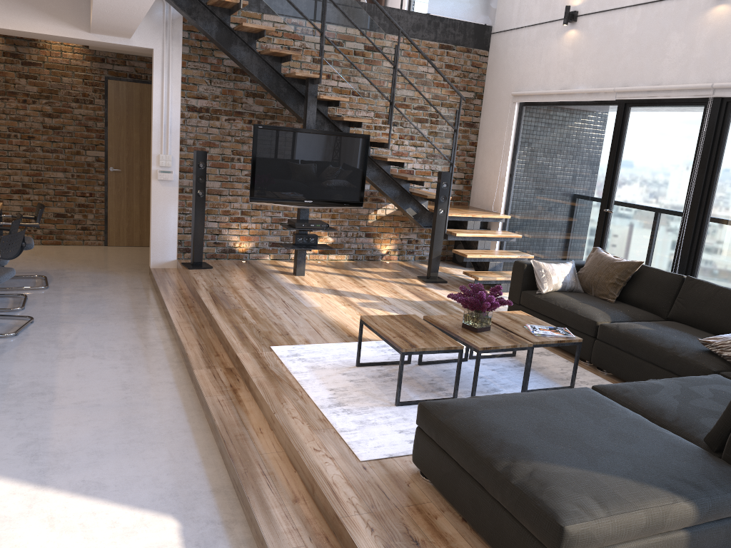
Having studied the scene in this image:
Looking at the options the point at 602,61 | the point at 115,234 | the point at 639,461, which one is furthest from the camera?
the point at 115,234

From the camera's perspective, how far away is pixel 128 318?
542 centimetres

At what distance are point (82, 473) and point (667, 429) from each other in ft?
9.00

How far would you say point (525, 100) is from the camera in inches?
283

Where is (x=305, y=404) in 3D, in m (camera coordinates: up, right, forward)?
(-0.68, -0.34, 3.56)

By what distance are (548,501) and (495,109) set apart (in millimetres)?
6363

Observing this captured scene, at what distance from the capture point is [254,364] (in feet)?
13.4

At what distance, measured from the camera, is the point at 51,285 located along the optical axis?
623cm

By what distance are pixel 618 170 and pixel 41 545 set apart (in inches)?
219

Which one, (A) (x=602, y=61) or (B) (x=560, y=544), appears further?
(A) (x=602, y=61)

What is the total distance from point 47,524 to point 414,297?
412 cm

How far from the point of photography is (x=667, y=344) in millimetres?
4093

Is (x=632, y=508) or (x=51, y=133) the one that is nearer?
(x=632, y=508)

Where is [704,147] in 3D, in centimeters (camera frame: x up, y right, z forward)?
(111, 276, 515)

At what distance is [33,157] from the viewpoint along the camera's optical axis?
7.70m

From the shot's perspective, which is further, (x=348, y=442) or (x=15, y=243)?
(x=15, y=243)

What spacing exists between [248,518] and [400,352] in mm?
1248

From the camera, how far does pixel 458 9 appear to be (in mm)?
7467

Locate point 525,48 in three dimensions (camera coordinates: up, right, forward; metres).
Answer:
(2.67, 1.82, 7.18)

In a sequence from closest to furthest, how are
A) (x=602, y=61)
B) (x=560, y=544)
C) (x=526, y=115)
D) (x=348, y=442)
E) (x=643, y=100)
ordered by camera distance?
(x=560, y=544), (x=348, y=442), (x=643, y=100), (x=602, y=61), (x=526, y=115)

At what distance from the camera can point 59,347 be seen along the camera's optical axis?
4.61 metres

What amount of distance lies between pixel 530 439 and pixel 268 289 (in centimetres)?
389

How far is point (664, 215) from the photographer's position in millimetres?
5577
